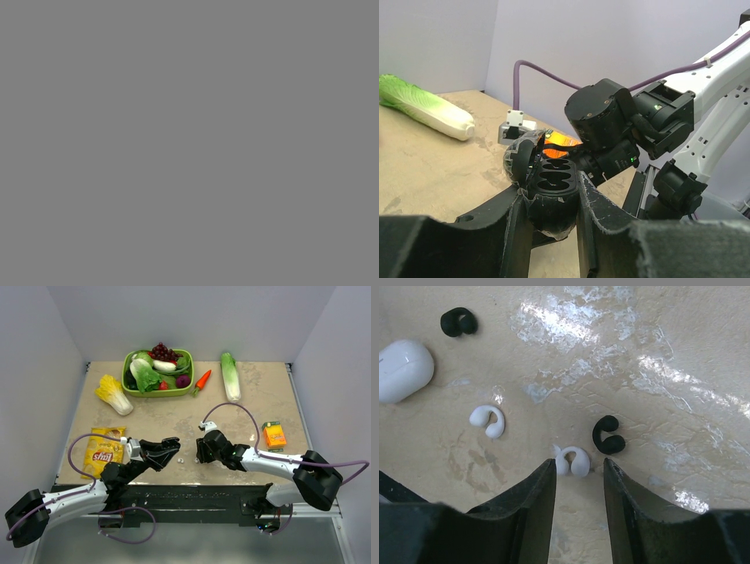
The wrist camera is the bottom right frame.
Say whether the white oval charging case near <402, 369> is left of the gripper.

yes

